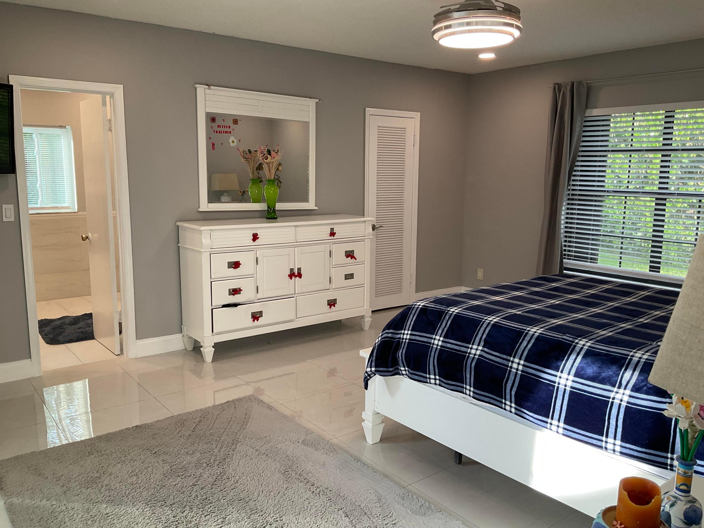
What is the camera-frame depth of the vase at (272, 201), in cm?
517.1
